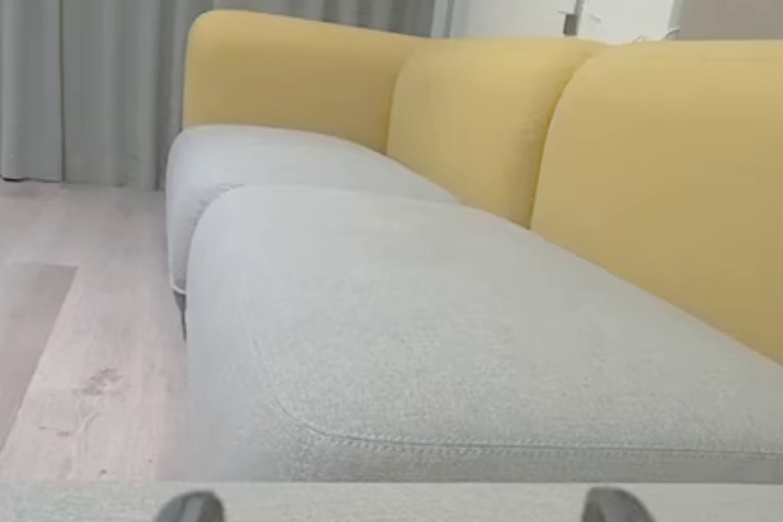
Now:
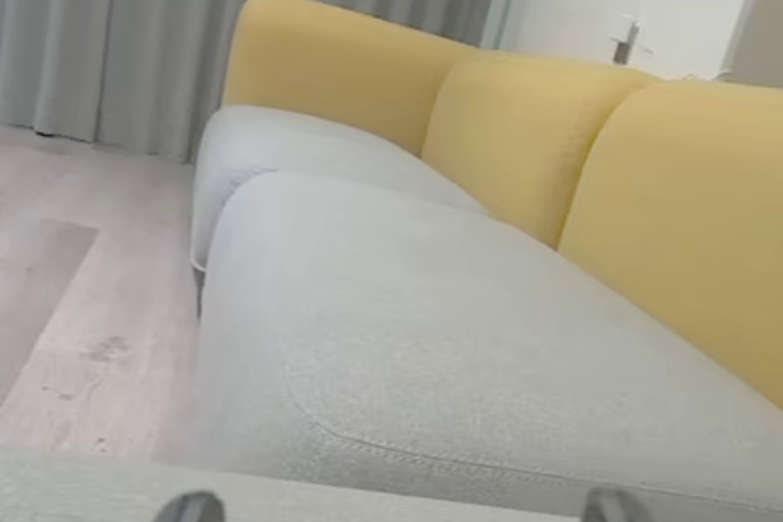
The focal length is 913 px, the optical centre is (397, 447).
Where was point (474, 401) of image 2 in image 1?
[456, 384]
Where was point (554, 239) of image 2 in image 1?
[524, 217]
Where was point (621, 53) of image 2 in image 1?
[570, 24]
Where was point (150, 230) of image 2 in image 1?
[127, 260]
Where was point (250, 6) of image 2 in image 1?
[198, 26]
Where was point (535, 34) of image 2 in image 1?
[483, 18]
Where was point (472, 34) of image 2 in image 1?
[421, 27]
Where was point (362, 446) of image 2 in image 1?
[351, 441]
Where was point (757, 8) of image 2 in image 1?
out of view
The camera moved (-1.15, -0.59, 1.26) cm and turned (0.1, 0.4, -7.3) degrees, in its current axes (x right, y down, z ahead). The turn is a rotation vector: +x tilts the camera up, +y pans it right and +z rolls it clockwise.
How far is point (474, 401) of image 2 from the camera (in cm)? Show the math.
Same point in image 1: (456, 384)
Lens distortion: small
Without the rotation = (456, 384) rotated by (-0.1, -0.4, 7.3) degrees = (457, 393)
Parallax in x = 457 - 474 = -17 px
Pixels from centre = 457 - 397 = 60 px
Depth = (focal length × move right - pixels from centre × move ahead) / parallax = (913 × (-1.15) - 60 × 1.26) / (-17) = (-1049.95 - 75.6) / (-17) = -1125.55 / (-17) = 66.2 cm
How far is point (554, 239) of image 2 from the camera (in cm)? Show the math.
Same point in image 1: (524, 217)
Lens distortion: small
Without the rotation = (524, 217) rotated by (-0.1, -0.4, 7.3) degrees = (546, 236)
Parallax in x = 546 - 554 = -8 px, too small to triangulate
Estimated depth ≈ 171.4 cm
